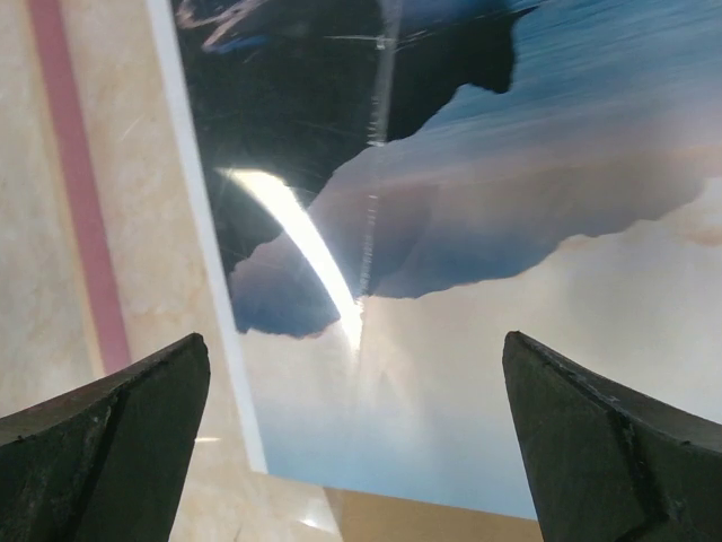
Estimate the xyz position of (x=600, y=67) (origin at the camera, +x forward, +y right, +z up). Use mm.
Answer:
(164, 82, 69)

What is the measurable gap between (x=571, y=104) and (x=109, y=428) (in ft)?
0.557

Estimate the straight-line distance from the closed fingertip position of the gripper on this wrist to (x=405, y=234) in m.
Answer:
0.079

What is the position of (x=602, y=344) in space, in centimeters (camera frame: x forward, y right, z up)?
(17.9, 9.0, -2.8)

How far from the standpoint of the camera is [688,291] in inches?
6.36

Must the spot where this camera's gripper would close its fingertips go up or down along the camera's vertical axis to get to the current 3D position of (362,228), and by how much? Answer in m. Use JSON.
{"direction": "up", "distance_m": 0.041}

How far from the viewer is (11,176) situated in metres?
0.402

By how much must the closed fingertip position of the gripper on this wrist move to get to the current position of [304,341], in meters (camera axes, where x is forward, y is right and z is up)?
(0.110, -0.029, -0.016)

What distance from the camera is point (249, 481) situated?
30.5cm

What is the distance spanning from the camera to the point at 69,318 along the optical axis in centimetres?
39.2

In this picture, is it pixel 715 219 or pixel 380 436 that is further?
pixel 380 436

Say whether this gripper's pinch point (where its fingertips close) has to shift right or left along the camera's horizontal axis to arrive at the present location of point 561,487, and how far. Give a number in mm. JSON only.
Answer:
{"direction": "right", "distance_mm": 45}

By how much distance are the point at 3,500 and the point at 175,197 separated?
0.833 feet

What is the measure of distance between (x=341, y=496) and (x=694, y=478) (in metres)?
0.230

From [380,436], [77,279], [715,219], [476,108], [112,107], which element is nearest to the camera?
[715,219]

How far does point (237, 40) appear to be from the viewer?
0.246 m

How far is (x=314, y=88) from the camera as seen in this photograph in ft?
0.746

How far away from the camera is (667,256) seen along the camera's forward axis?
0.163 metres

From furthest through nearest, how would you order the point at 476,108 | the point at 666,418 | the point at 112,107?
the point at 112,107 → the point at 476,108 → the point at 666,418

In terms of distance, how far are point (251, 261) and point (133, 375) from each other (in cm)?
16.6

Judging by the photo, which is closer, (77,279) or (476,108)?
(476,108)

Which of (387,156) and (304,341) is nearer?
(387,156)

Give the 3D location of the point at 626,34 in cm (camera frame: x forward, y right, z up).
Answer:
(15.8, 8.8, 7.8)

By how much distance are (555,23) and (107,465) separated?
0.609ft

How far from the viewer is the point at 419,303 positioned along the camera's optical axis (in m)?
0.218

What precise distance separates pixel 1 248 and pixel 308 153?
1.169 feet

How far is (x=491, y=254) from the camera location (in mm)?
196
